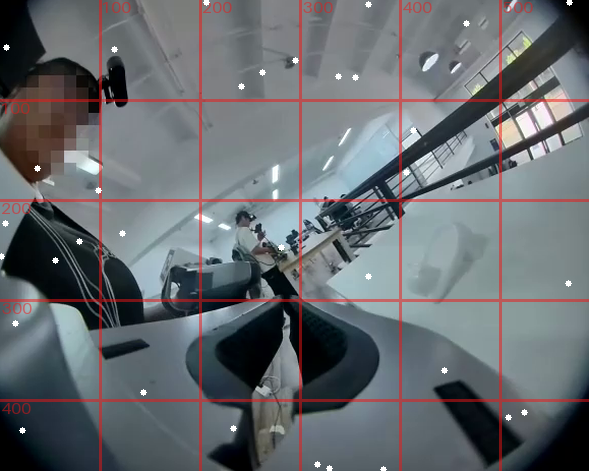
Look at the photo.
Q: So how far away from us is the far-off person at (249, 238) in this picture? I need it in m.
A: 1.95 m
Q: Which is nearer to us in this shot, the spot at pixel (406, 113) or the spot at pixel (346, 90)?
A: the spot at pixel (346, 90)
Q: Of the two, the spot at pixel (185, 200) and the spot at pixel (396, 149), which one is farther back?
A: the spot at pixel (396, 149)
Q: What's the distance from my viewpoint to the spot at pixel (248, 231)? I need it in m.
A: 1.99 m
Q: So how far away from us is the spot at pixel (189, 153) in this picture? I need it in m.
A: 2.33 m
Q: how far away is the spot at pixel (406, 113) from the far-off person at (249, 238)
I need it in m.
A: 6.02 m
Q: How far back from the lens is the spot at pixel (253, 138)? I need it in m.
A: 2.57 m
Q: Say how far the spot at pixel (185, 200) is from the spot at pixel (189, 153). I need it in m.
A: 0.95 m
